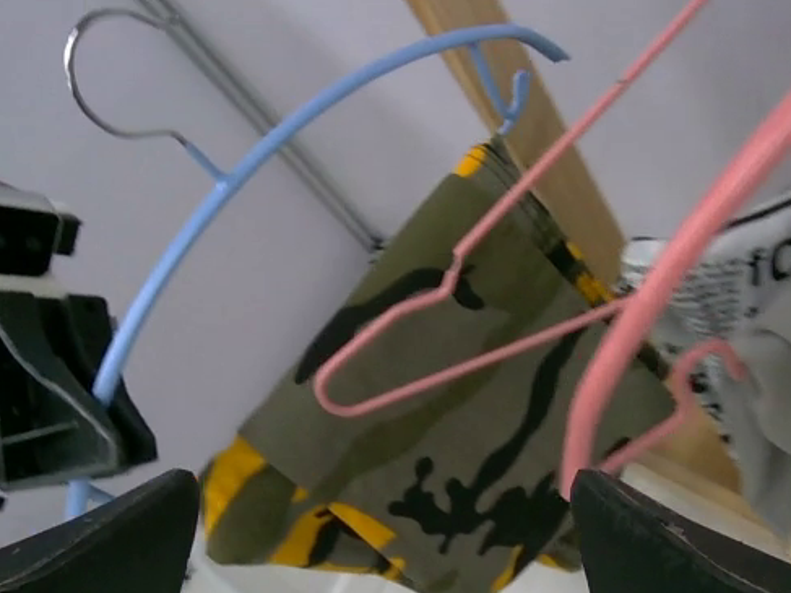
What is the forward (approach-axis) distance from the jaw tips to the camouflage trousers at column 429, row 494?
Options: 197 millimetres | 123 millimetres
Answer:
123 millimetres
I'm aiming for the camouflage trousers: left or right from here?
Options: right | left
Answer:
right
